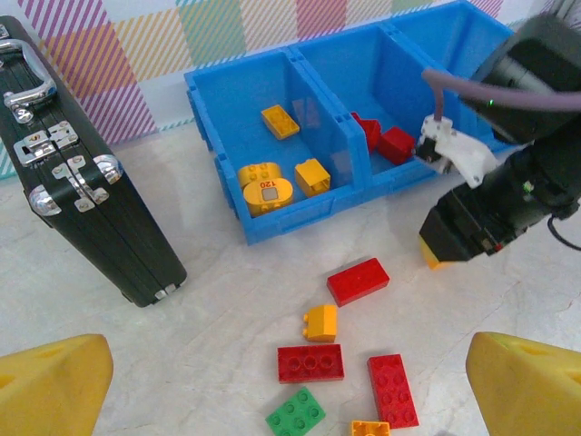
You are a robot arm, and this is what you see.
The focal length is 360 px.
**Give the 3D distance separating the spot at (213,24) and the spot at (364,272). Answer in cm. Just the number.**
40.7

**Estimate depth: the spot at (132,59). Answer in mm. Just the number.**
502

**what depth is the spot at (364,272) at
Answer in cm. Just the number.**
40.4

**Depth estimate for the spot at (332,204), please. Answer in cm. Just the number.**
43.6

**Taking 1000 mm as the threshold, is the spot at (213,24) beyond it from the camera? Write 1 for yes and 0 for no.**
0

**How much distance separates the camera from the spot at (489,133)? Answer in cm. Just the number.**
47.6

